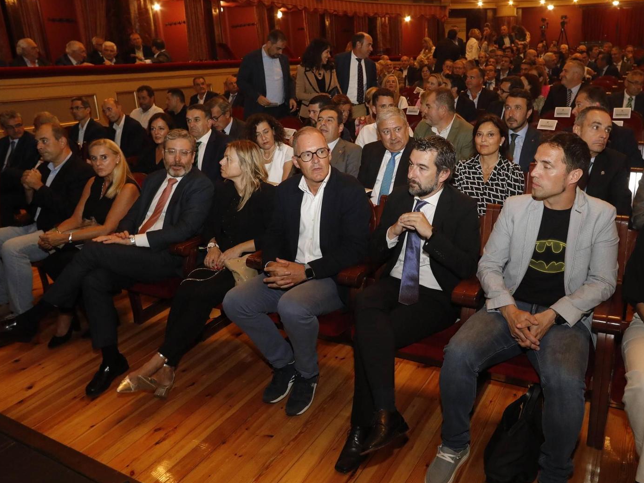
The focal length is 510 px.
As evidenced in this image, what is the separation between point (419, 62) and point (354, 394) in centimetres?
897

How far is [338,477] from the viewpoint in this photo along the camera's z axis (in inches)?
79.7

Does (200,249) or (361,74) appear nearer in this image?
(200,249)

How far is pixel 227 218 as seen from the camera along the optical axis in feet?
9.69

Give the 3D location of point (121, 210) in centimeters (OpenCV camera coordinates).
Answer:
(-120, -19, 323)

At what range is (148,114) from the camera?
6.13 m

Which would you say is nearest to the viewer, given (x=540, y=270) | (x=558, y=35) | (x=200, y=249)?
(x=540, y=270)

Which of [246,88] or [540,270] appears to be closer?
[540,270]

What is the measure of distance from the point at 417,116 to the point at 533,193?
3.86 m

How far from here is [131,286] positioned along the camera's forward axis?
10.0 feet

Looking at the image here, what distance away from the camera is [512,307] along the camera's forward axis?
188cm

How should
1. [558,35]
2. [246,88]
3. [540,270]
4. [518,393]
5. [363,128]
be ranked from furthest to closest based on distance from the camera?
[558,35] → [246,88] → [363,128] → [518,393] → [540,270]

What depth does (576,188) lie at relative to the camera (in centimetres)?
196

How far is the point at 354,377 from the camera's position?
2.42m

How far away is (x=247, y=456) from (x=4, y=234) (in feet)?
7.94

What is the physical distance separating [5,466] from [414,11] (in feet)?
52.9

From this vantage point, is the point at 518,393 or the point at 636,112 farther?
the point at 636,112

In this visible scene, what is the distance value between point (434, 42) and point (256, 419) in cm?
1667

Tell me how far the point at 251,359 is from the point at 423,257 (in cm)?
126

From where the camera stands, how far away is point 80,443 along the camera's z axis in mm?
2395

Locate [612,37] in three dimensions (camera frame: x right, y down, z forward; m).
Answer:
(10.75, -7.56, 17.69)

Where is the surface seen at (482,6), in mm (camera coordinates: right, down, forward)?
(5434, -7961, 16608)

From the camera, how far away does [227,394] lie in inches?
104
